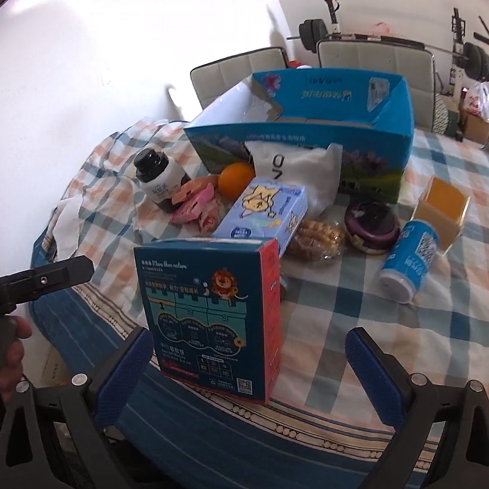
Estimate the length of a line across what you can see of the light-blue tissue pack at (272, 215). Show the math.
Real span ≈ 7.7 cm
Endpoints: (234, 204), (299, 223)
Span in pixels = √((299 − 234)² + (223 − 204)²) = 68 px
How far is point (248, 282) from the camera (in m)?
0.176
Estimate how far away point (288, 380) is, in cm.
22.8
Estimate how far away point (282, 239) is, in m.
0.237
